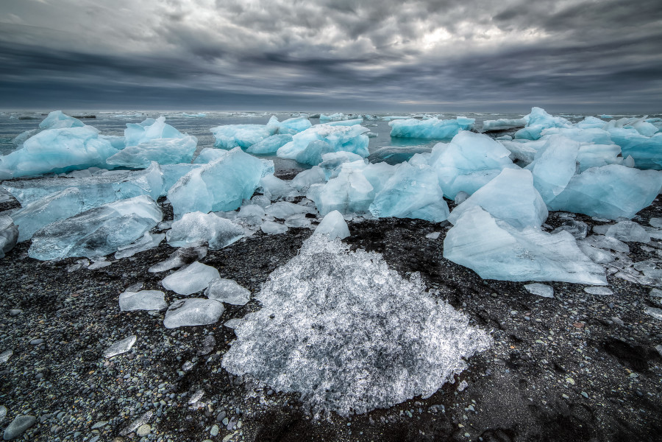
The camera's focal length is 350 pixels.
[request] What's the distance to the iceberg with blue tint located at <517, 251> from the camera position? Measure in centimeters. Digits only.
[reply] 215.9
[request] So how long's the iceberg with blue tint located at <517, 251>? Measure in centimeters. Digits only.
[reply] 105.0
